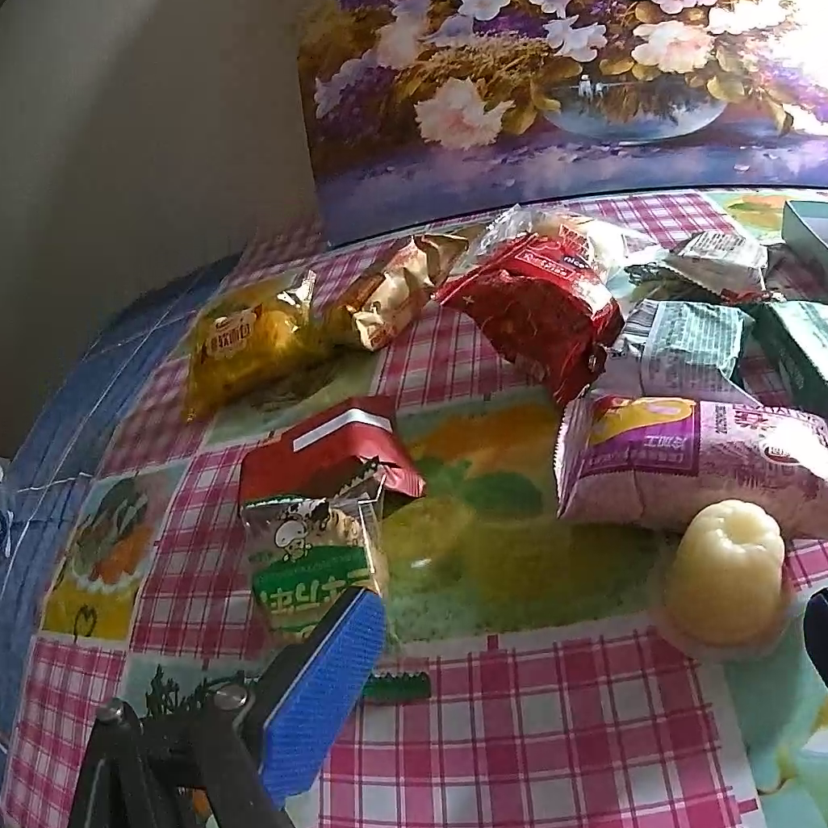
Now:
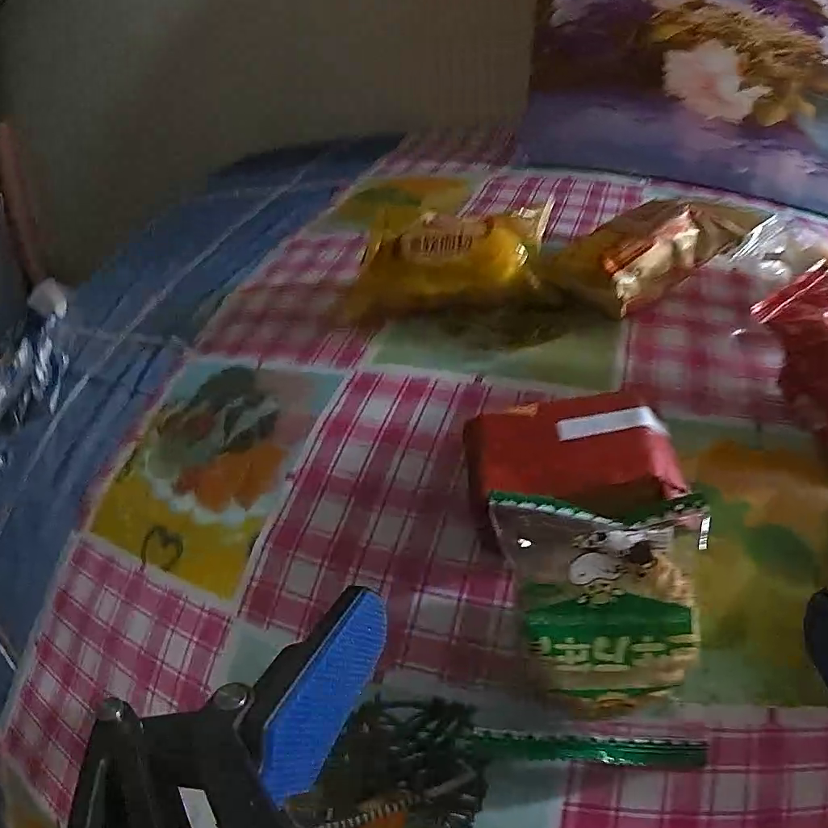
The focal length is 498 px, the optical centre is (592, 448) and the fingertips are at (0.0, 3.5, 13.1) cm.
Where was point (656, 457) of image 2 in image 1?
[361, 443]
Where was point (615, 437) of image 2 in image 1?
[330, 437]
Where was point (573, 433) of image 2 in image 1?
[302, 444]
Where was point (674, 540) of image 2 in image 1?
[381, 505]
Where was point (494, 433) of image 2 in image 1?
[252, 462]
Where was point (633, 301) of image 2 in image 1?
[381, 331]
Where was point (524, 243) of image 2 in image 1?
[292, 314]
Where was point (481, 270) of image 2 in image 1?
[261, 348]
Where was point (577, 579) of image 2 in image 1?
[281, 543]
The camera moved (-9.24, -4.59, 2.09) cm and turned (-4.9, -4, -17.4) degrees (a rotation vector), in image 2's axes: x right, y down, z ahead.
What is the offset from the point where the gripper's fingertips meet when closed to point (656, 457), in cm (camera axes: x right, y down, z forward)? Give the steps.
Match in image 1: (361, 443)
Lens distortion: too large to triangulate
Estimated depth ≈ 16.1 cm
Right of the camera = (x - centre x) · depth / focal length = (656 - 592) · 16.1 / 498 = 2.1 cm
Down from the camera = (y - centre y) · depth / focal length = (457 - 448) · 16.1 / 498 = 0.3 cm
From the fingertips = (right, down, depth) - fingertips = (2.1, 0.3, 16.1) - (0.0, 3.5, 13.1) = (2.1, -3.2, 3.0) cm
Would the fingertips close on that exact spot? no
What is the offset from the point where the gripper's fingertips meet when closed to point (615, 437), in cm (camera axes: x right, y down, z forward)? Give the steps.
Match in image 1: (330, 437)
Lens distortion: too large to triangulate
Estimated depth ≈ 16.4 cm
Right of the camera = (x - centre x) · depth / focal length = (615 - 592) · 16.4 / 498 = 0.8 cm
Down from the camera = (y - centre y) · depth / focal length = (437 - 448) · 16.4 / 498 = -0.4 cm
From the fingertips = (right, down, depth) - fingertips = (0.8, -0.4, 16.4) - (0.0, 3.5, 13.1) = (0.8, -3.9, 3.3) cm
Would the fingertips close on that exact spot? no
